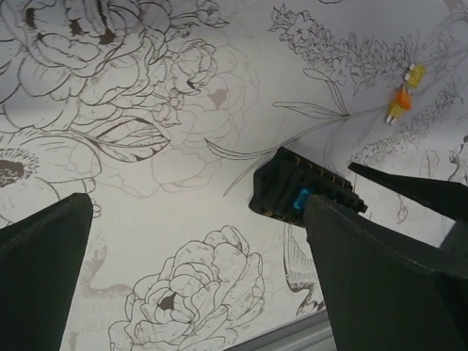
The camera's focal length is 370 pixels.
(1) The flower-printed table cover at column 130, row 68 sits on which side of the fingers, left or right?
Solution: left
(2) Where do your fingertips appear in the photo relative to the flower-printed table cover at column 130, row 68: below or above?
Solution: below
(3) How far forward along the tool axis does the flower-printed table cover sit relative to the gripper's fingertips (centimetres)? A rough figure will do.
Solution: 8cm
